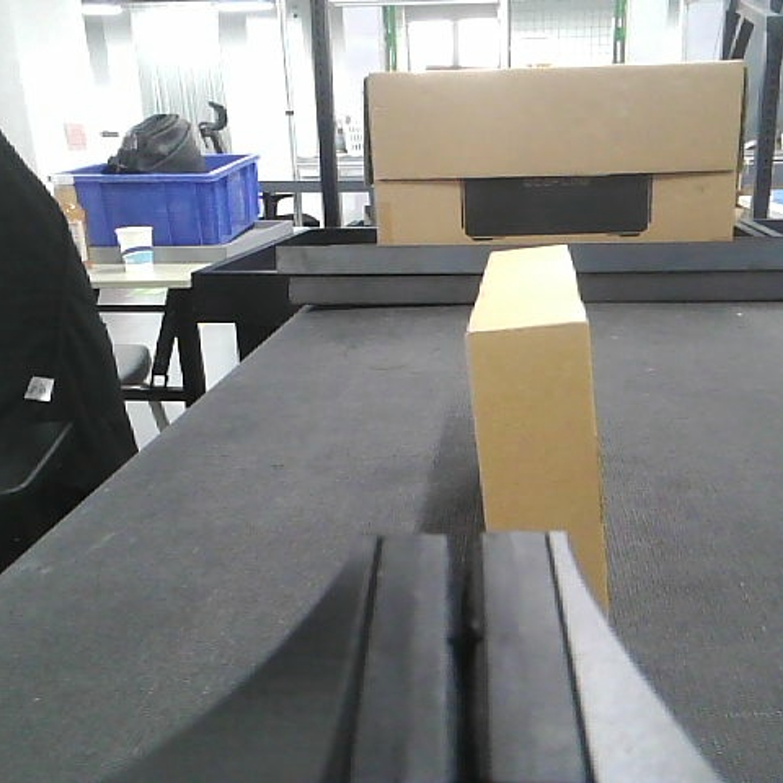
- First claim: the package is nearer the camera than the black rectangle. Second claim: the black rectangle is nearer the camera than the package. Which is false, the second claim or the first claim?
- The second claim.
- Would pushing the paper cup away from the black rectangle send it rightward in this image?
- No.
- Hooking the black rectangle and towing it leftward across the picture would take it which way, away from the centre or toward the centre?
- Toward the centre.
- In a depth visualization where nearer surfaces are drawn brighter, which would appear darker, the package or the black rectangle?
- The black rectangle.
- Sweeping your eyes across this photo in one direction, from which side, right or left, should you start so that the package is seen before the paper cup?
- Right.
